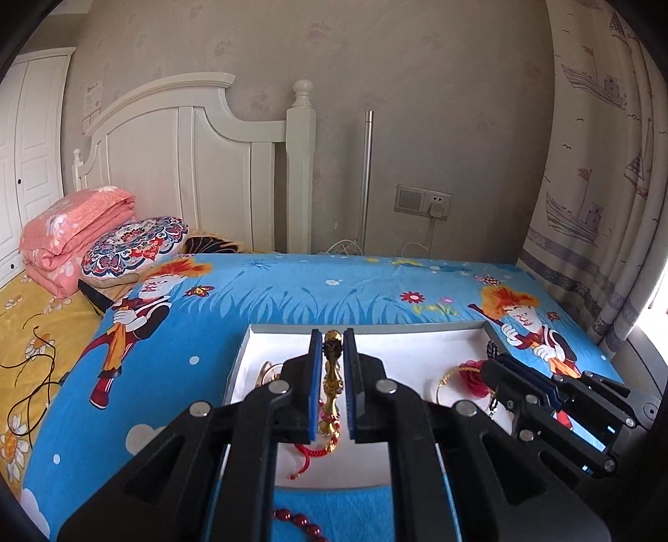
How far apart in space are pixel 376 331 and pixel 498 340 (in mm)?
155

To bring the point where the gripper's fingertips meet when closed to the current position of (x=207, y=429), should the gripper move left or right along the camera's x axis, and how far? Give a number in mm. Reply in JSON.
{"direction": "left", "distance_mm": 36}

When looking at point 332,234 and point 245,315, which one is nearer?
point 245,315

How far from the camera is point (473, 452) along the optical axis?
4.7 cm

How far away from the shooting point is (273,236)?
86.1cm

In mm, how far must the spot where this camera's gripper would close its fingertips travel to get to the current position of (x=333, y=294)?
257

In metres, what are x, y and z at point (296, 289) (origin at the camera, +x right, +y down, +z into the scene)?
(-0.056, 0.023, 0.393)

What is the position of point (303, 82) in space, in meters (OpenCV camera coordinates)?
(-0.086, -0.558, 0.593)

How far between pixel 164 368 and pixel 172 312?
0.10m

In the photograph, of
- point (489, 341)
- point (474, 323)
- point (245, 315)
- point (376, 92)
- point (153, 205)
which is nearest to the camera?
point (489, 341)

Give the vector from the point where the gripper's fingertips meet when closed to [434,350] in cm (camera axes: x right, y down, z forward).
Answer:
(12.1, 5.6, 15.0)

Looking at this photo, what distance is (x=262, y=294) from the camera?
37.5 cm

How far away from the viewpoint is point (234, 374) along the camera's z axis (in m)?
0.21

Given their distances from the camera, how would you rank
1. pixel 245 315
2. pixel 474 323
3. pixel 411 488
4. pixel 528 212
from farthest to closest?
pixel 528 212 → pixel 245 315 → pixel 474 323 → pixel 411 488

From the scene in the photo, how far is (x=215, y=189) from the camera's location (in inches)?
31.74

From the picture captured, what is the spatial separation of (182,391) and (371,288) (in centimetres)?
30.9

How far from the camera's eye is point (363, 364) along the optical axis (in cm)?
9.6

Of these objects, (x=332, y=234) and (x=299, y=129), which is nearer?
(x=299, y=129)

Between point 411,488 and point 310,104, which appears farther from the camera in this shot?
point 310,104

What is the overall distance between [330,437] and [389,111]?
2.617 feet

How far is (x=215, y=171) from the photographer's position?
0.78 metres

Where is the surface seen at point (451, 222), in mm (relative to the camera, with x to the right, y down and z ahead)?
(387, -172, 768)

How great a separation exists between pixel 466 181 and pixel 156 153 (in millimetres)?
1152

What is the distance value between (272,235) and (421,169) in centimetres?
53.3

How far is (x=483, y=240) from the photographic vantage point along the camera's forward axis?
0.77 meters

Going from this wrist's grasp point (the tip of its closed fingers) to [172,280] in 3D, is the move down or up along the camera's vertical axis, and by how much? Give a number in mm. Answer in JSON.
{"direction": "up", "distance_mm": 24}

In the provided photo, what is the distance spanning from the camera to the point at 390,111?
2.126 feet
